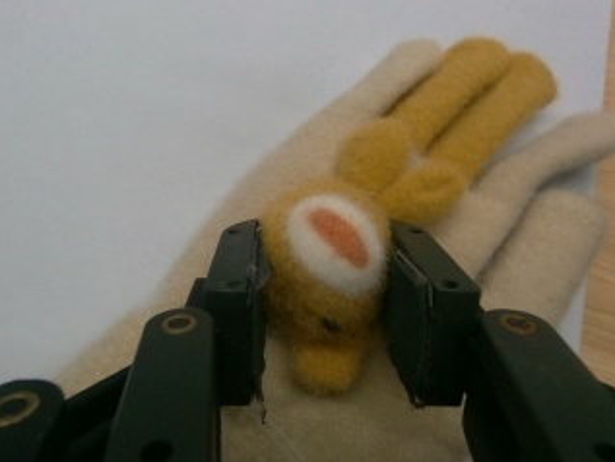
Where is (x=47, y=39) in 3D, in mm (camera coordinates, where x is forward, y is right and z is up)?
(172, -110, 81)

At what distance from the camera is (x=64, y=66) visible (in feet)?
0.544

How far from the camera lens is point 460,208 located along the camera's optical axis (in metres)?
0.130

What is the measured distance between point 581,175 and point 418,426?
0.129m

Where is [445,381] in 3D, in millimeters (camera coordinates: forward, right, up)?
(77, 25, -27)

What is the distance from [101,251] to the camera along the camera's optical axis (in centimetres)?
13.3

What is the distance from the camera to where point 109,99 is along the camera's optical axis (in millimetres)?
161

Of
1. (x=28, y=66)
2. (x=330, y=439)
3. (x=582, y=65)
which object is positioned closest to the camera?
(x=330, y=439)

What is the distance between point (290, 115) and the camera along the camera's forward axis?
0.548ft

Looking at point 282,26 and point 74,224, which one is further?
point 282,26

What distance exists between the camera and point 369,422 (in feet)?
0.308

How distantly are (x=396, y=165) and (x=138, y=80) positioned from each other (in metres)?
0.112

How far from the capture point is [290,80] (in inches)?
6.87

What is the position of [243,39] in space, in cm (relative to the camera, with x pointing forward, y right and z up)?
(18.2, -2.8, 8.3)

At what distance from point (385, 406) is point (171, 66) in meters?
0.151

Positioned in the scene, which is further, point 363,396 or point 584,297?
point 584,297

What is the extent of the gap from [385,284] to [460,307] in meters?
0.023

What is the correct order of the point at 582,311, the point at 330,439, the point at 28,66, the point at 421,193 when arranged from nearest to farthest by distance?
1. the point at 330,439
2. the point at 421,193
3. the point at 582,311
4. the point at 28,66

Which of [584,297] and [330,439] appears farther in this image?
[584,297]

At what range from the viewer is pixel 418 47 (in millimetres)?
161

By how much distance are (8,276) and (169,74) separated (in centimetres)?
9.7

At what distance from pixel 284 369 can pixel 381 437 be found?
26 millimetres

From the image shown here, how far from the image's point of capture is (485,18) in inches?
7.96
